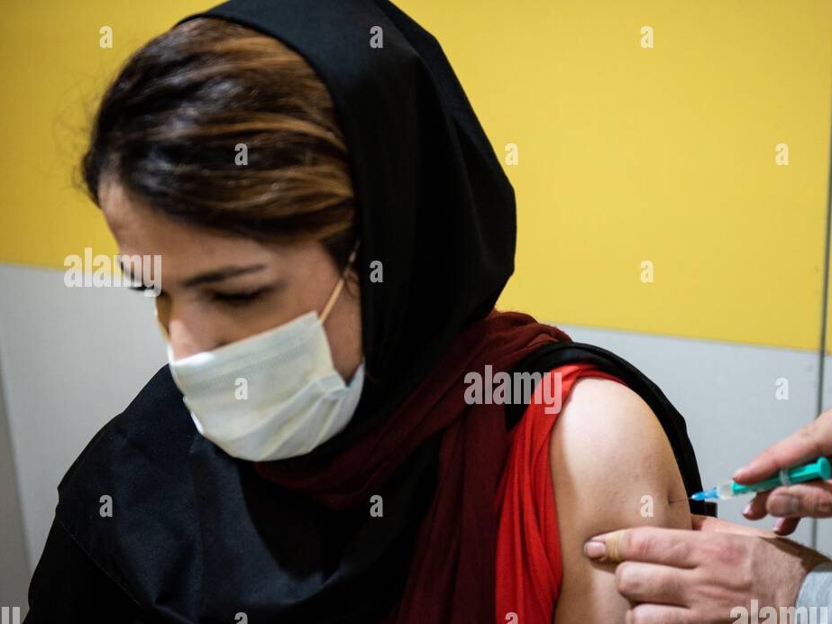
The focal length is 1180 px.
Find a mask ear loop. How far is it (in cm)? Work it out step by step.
Pixel: (337, 286)
Opposite edges: (320, 323), (357, 242)
Span in pixels = √((357 − 320)² + (323 − 242)²) = 89 px
True span ≈ 7.8 cm
Distance from the camera = focal length × true span / span in pixels = 1180 × 7.8 / 89 = 103.4 cm
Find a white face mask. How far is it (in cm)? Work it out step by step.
Pixel: (270, 390)
Opposite edges: (188, 408), (364, 366)
Span in pixels = √((364 − 188)² + (408 − 366)²) = 181 px
True span ≈ 16.2 cm
Distance from the camera = focal length × true span / span in pixels = 1180 × 16.2 / 181 = 105.6 cm
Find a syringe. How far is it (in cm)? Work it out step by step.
Pixel: (767, 483)
Opposite edges: (688, 499), (829, 467)
Span in pixels = √((829 − 688)² + (499 − 467)²) = 145 px
True span ≈ 12.9 cm
Distance from the camera = focal length × true span / span in pixels = 1180 × 12.9 / 145 = 105.0 cm
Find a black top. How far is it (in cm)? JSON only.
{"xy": [215, 573], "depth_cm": 114.2}
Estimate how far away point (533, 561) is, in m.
1.071
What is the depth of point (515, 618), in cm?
107.5
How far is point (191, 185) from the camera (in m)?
0.970
